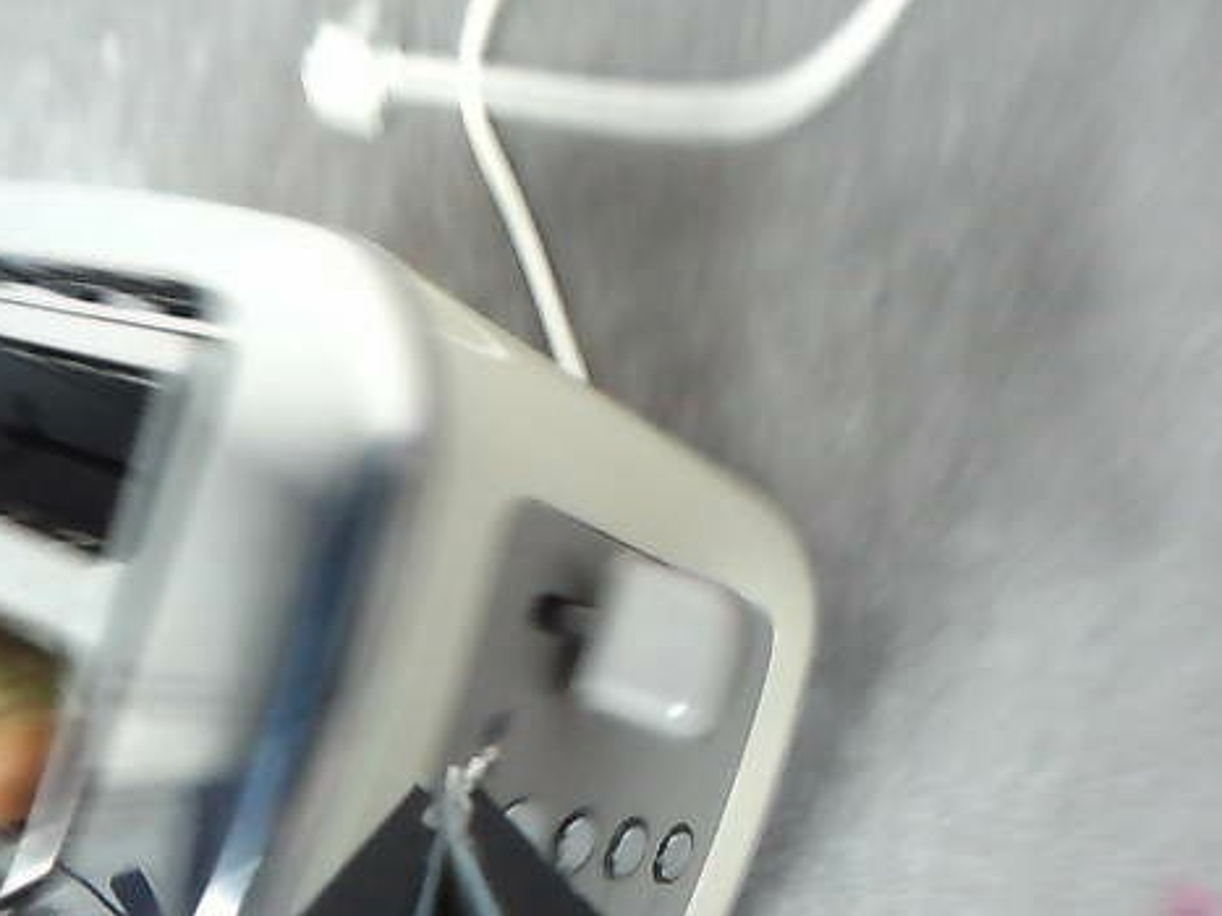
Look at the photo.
From this photo, how wide is the knob near (658, 650)? (Unit: inches) Answer in a sentence.
=> A gripper closing on the knob near (658, 650) needs an opening of about 1.0 inches.
